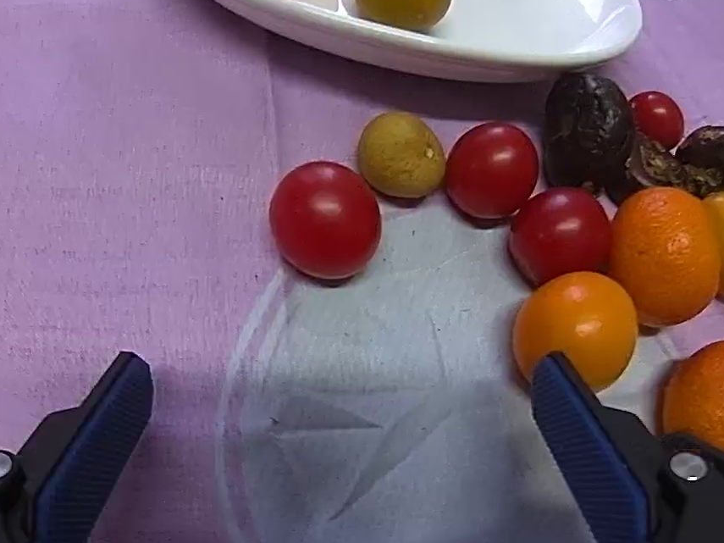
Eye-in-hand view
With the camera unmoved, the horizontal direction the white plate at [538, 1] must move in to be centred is left.
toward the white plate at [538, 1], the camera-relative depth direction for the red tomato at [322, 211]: farther
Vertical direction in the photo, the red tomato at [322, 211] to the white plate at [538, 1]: up.
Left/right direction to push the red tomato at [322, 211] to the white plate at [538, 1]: right.
